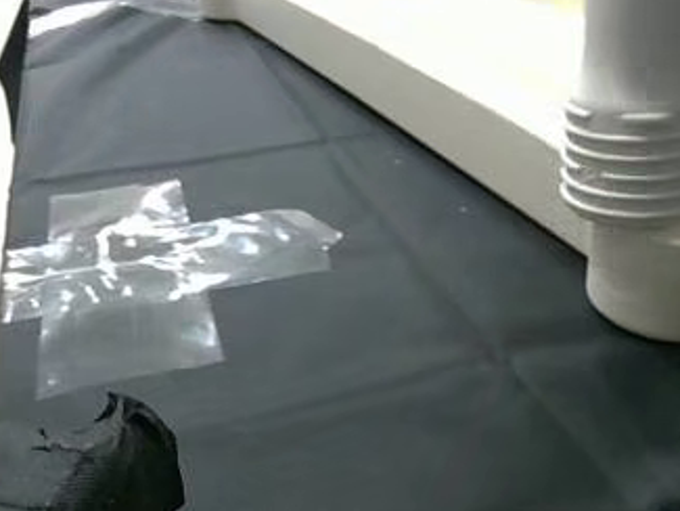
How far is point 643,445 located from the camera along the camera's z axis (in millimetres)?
224

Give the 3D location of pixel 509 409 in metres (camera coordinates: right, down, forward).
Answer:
(0.049, 0.045, 0.243)

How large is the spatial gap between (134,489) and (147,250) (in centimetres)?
26.4

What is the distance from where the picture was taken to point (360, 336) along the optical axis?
28.3 cm

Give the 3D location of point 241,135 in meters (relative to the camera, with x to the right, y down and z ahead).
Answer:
(-0.051, -0.062, 0.462)

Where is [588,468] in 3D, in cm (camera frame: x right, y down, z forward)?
(6.6, 5.6, 21.8)

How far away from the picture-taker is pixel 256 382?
264 millimetres

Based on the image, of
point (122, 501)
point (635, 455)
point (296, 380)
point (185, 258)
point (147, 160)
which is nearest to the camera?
point (122, 501)

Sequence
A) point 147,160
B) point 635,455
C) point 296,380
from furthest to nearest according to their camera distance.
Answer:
1. point 147,160
2. point 296,380
3. point 635,455

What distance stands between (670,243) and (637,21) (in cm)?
6.4

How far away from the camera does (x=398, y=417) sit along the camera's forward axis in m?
0.243

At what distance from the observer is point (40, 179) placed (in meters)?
0.424

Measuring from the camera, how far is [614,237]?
0.267 m

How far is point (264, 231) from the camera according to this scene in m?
0.358

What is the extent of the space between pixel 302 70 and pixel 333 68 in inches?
1.79

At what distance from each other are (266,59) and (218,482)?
41.2 cm

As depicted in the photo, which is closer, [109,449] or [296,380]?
[109,449]

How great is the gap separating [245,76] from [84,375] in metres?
0.322

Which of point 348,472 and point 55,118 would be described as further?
point 55,118

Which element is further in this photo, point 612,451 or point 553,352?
point 553,352

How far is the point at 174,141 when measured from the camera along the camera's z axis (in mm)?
462

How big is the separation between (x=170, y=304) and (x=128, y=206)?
0.095 metres

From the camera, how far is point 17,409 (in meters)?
0.258
